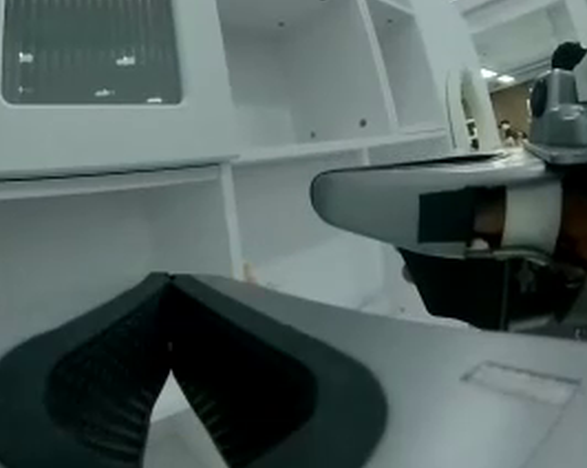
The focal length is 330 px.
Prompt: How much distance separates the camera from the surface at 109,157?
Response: 25.0 cm or so.

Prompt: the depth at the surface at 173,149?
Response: Roughly 29.4 cm from the viewpoint.

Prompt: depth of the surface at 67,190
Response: About 24.1 cm from the camera.

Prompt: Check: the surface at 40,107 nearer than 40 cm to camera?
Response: yes

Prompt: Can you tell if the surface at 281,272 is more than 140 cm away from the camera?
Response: no

